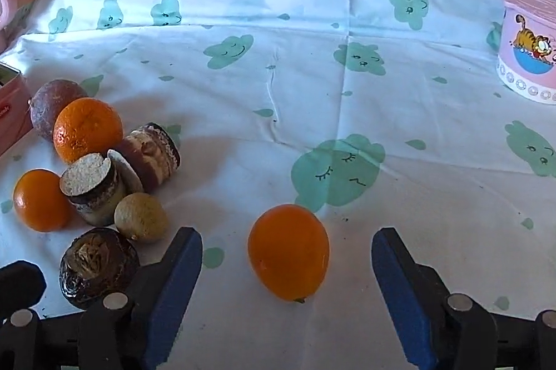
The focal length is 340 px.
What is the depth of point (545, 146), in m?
0.21
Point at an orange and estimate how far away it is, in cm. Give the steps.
Location: (288, 247)
Edges: (269, 209), (311, 294)
Size in pixels = √((311 - 269)² + (294 - 209)²) = 95 px
True size ≈ 3.9 cm
Distance from the camera = focal length · true size / size in pixels = 340 · 3.9 / 95 = 14.0 cm
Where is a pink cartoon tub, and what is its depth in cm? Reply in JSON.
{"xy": [547, 36], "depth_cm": 21.2}
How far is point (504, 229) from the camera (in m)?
0.16
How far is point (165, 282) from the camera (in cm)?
8.3
